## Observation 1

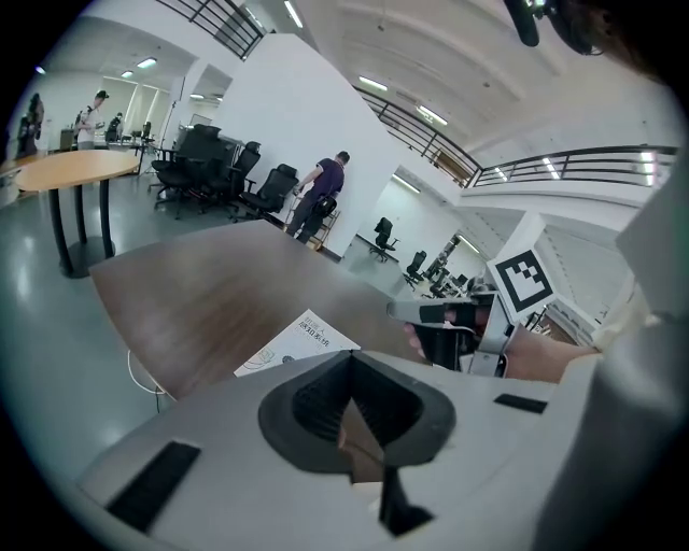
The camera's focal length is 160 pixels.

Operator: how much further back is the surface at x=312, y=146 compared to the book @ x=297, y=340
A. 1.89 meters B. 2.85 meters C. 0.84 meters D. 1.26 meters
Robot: A.
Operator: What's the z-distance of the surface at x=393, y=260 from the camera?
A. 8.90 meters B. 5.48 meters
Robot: B.
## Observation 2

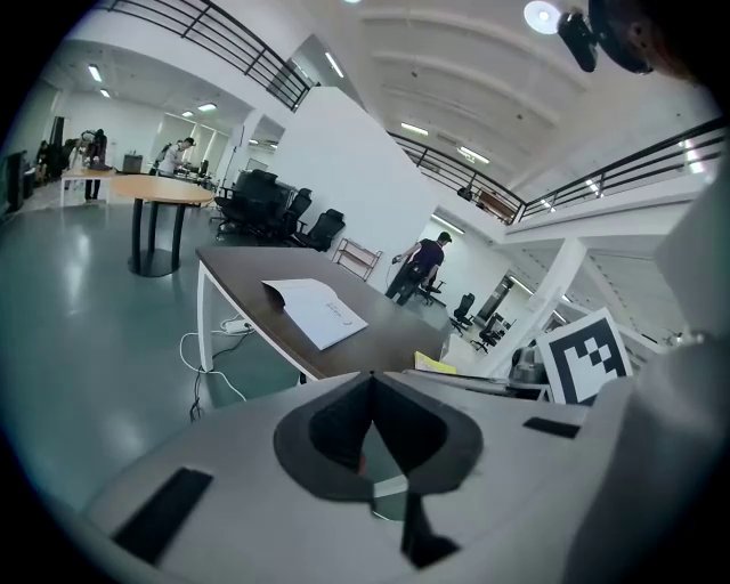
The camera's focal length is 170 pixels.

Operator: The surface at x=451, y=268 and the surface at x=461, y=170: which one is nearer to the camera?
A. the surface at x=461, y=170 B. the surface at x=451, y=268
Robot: A.
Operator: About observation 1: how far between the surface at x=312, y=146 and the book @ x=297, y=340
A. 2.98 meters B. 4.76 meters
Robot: A.
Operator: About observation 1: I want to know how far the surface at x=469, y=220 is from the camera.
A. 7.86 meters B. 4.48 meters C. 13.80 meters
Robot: B.
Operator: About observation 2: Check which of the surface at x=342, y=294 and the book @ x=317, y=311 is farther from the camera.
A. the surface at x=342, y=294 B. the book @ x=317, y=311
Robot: A.
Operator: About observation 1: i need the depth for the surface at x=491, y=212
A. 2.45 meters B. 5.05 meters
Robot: A.
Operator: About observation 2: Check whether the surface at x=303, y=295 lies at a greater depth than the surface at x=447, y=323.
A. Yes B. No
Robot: B.
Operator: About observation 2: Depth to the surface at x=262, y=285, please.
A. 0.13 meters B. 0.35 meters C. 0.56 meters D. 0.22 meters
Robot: C.
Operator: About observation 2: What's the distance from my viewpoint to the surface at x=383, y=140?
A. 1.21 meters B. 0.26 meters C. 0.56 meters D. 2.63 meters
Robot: D.
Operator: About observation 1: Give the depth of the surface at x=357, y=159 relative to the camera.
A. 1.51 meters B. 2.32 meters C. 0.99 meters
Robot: B.
